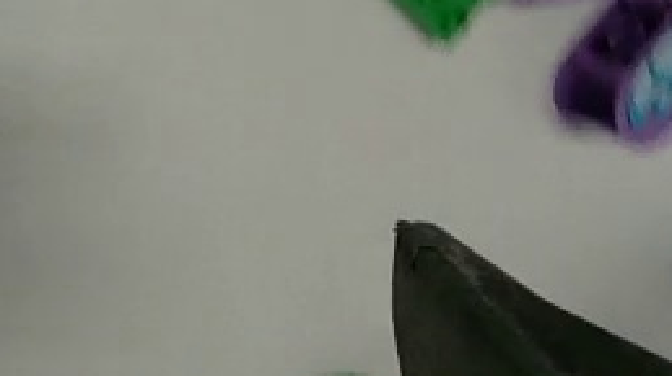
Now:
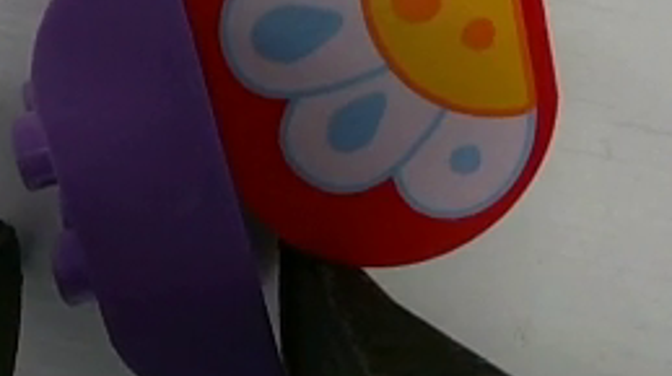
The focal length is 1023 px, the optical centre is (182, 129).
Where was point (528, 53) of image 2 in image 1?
out of view
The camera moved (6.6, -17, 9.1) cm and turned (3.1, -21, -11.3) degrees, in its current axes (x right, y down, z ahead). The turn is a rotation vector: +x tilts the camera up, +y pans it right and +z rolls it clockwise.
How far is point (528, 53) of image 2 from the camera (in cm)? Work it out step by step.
Match in image 1: out of view, so can't triangulate
Depth ≈ 11.3 cm
